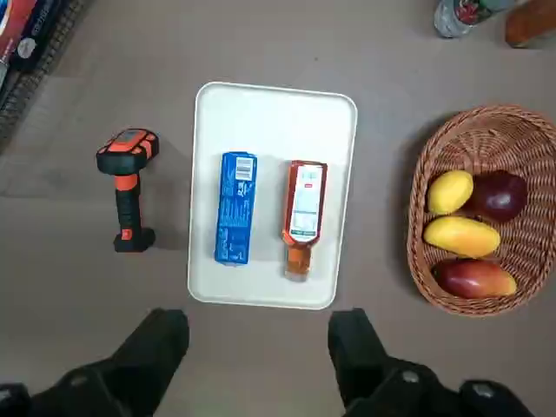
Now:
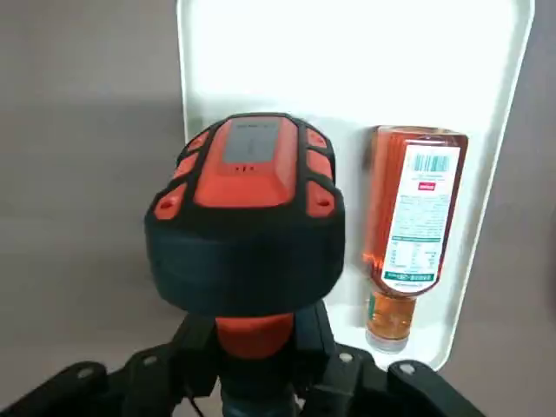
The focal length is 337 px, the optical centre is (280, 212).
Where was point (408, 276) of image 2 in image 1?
[302, 232]
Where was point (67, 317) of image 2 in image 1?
[102, 268]
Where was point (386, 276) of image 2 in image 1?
[291, 232]
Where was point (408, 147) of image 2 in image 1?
[299, 167]
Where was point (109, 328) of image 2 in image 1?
[129, 277]
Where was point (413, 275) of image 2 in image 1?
[305, 232]
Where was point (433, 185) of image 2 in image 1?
[311, 185]
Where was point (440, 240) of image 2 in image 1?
[316, 213]
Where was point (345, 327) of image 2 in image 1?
[275, 277]
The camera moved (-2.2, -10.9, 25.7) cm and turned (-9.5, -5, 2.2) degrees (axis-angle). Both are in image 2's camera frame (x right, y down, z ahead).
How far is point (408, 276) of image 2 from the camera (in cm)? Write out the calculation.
Same point in image 1: (302, 232)
Lens distortion: small
With the camera's turn undone = (302, 232) rotated by (9.5, 5, -2.2) degrees = (332, 174)
Disparity in y = 174 - 276 = -102 px
Pixels from centre = 174 - 212 = -38 px
Depth = (focal length · move down - pixels from centre · move ahead) / disparity = (337 · (-10.9) - (-38) · 25.7) / (-102) = (-3673.3 - (-976.6)) / (-102) = -2696.7 / (-102) = 26.4 cm
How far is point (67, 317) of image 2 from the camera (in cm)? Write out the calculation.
Same point in image 1: (102, 268)
Lens distortion: small
With the camera's turn undone = (102, 268) rotated by (9.5, 5, -2.2) degrees = (141, 216)
Disparity in y = 216 - 317 = -101 px
Pixels from centre = 216 - 212 = 4 px
Depth = (focal length · move down - pixels from centre · move ahead) / disparity = (337 · (-10.9) - 4 · 25.7) / (-101) = (-3673.3 - 102.8) / (-101) = -3776.1 / (-101) = 37.4 cm
